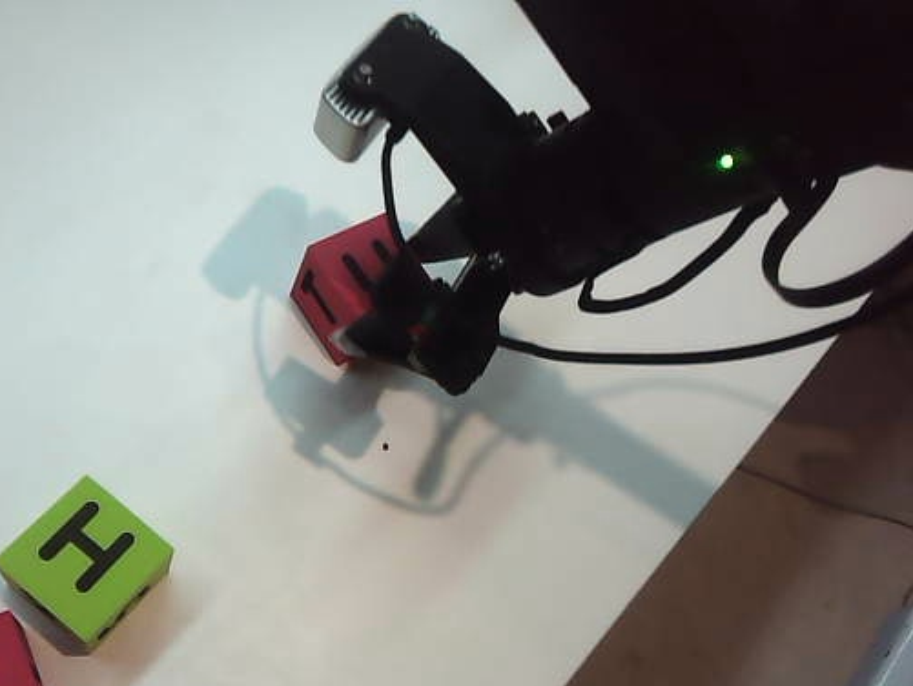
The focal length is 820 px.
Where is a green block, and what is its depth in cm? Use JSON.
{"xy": [88, 557], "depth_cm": 34.6}
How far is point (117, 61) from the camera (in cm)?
49.6
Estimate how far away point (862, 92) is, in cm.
22.3
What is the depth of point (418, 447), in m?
0.456
